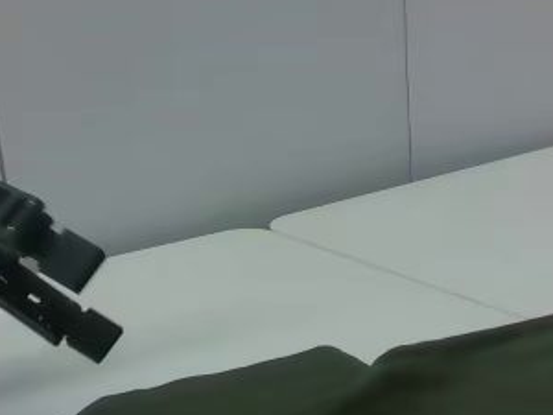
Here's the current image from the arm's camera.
Question: I want the one farther from the camera, pixel column 430, row 72 or pixel column 159, row 253.
Answer: pixel column 430, row 72

Question: Estimate the camera's range to pixel column 244, row 168. A rough figure will do.
Answer: 38 inches

Question: Please determine how far apart pixel column 159, row 253 and pixel column 244, row 168 are. A rough figure will do.
Answer: 5 inches

Question: Okay, pixel column 323, row 163 versus pixel column 6, row 366: which one's closer to the camera?
Answer: pixel column 6, row 366

Question: I need the actual distance from pixel column 6, row 366 to pixel column 430, row 72, not the on-screen one. A rough figure will do.
Answer: 21 inches

Question: Pixel column 323, row 163 from pixel column 533, row 320, distance? A rough figure will do.
Answer: 15 inches

